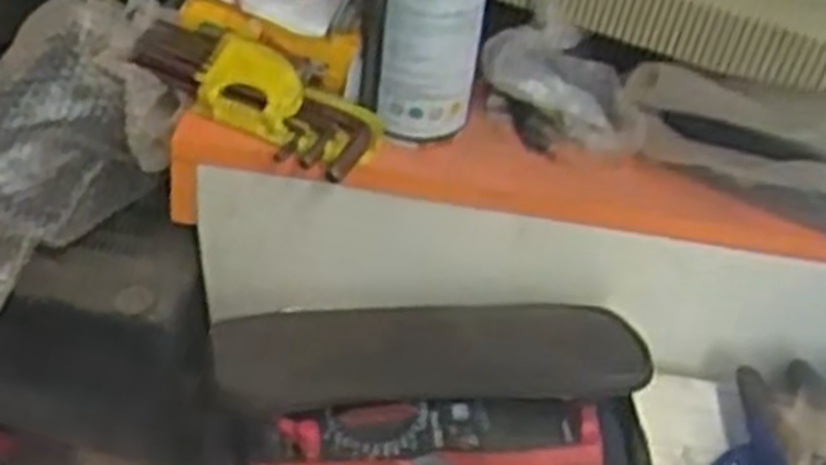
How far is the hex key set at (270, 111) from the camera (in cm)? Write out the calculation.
Endpoints: (148, 27), (369, 154)
Physical size ~ 15.5 cm
Size in pixels = sqrt((369 - 148)**2 + (154 - 27)**2) = 255 px
Focal length ~ 1100 px
Depth = focal length * physical size / size in pixels = 1100 * 15.5 / 255 = 66.9 cm
